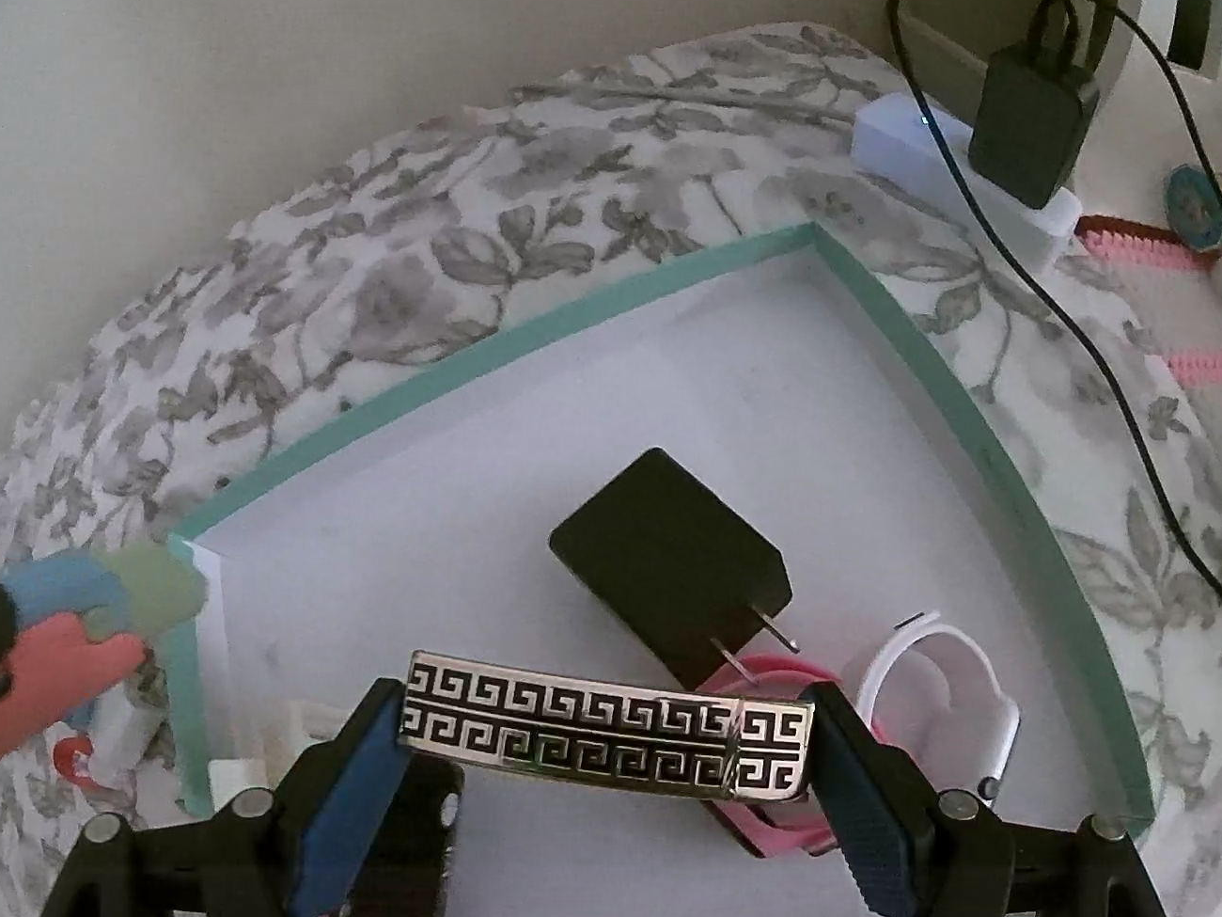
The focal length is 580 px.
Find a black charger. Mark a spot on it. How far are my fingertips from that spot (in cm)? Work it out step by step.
Where the fingertips would meet: pixel (603, 687), depth: about 12.9 cm
Black charger: pixel (669, 558), depth: about 14.0 cm
Ahead = object depth - fingertip depth = 14.0 - 12.9 = 1.1 cm
Right of the fingertips: about 1.6 cm
Down from the fingertips: about -2.9 cm
Total distance = sqrt(ahead^2 + right^2 + down^2) = sqrt(1.1^2 + 1.6^2 + (-2.9)^2) = 3.5 cm
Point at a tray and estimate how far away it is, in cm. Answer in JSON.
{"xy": [552, 318], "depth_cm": 19.0}
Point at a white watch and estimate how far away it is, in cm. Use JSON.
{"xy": [956, 703], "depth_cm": 13.7}
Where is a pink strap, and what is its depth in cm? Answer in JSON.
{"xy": [777, 816], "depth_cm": 13.4}
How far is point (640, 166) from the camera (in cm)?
25.2
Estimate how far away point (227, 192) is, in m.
0.35
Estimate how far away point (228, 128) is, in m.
0.30
